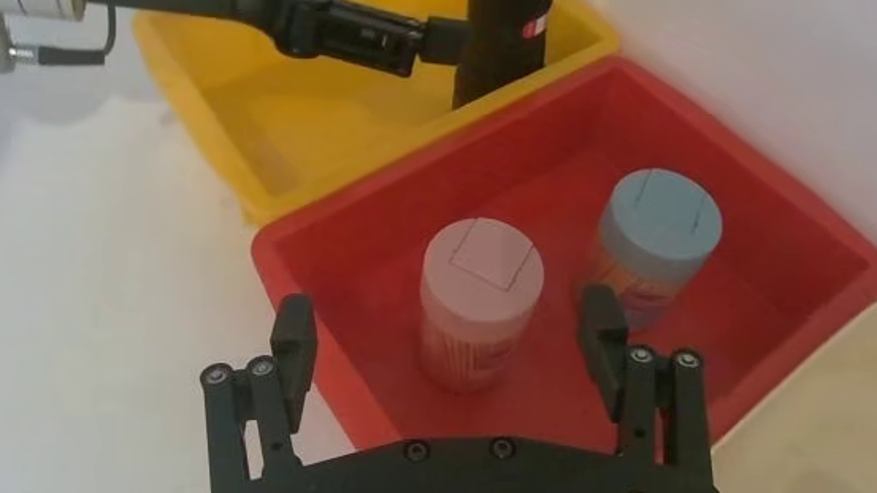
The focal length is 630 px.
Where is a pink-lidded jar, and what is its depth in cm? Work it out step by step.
Pixel: (481, 295)
Edge pixels: (421, 297), (534, 311)
Apparent size = √((534 - 421)² + (311 - 297)²) = 114 px
Real size ≈ 4.5 cm
Depth = focal length × real size / apparent size = 630 × 4.5 / 114 = 24.9 cm
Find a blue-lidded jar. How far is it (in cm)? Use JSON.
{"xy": [662, 235], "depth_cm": 26.8}
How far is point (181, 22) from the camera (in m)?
0.38
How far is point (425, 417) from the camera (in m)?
0.30
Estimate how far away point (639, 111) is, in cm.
35.6
